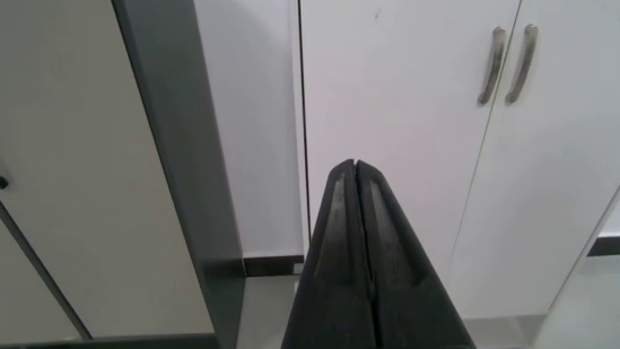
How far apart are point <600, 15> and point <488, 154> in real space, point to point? About 7.1 in.
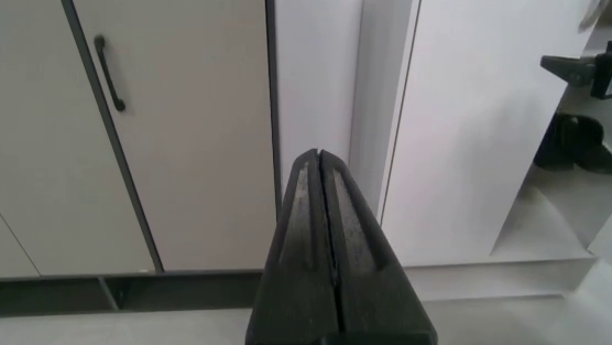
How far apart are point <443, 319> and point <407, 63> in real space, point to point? About 21.5 in.
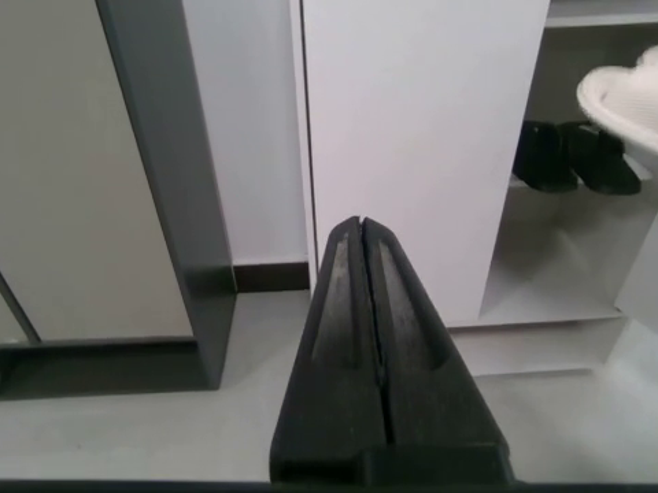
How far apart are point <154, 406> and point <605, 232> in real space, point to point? About 28.8 in.
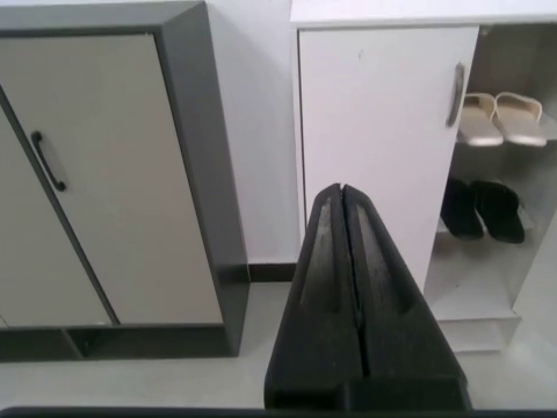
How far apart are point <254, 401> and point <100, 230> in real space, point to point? About 18.0 in.
